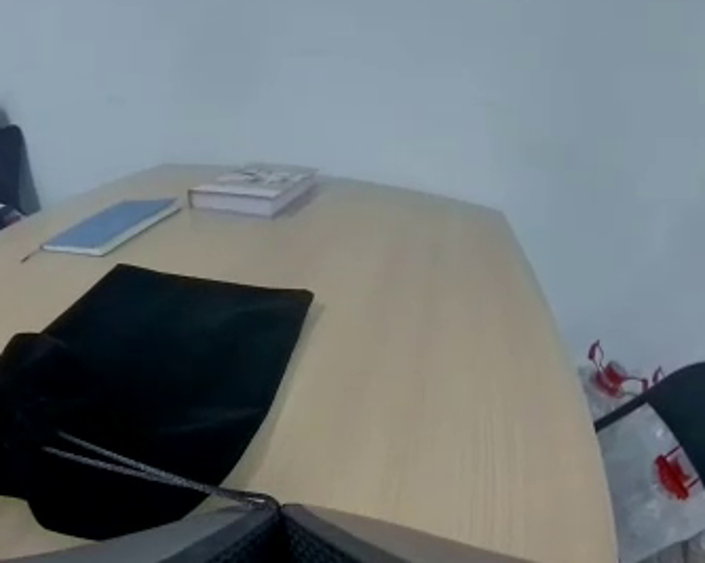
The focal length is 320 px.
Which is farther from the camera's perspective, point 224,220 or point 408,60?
point 408,60

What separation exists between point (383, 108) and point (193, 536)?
35.69 inches

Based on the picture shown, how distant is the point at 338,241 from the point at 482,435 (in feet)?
1.124

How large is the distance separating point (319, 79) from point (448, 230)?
0.533 m

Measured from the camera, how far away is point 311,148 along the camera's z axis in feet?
2.905

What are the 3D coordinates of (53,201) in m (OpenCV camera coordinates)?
(-1.490, -0.500, 1.220)

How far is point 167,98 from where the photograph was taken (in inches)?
34.92

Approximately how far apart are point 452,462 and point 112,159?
56.91 inches

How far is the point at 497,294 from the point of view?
0.424 metres

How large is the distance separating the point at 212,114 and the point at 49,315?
2.780 ft

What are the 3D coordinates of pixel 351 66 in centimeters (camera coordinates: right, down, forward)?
(1.5, -54.5, 76.7)

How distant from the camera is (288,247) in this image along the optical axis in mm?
448

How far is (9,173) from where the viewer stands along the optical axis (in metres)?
1.068

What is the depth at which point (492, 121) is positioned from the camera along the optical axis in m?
0.756

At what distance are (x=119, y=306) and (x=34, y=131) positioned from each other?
1.672 metres

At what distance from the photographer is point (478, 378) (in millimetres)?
276

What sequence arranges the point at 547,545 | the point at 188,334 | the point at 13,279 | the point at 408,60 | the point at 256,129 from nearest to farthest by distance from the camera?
the point at 547,545 → the point at 188,334 → the point at 13,279 → the point at 408,60 → the point at 256,129

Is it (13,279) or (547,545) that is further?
(13,279)

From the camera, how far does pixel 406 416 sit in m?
0.227

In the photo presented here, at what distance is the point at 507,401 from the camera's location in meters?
0.258

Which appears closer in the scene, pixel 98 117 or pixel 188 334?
pixel 188 334

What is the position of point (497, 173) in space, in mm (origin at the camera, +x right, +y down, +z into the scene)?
(369, -278, 810)

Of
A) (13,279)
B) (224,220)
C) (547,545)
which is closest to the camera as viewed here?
(547,545)
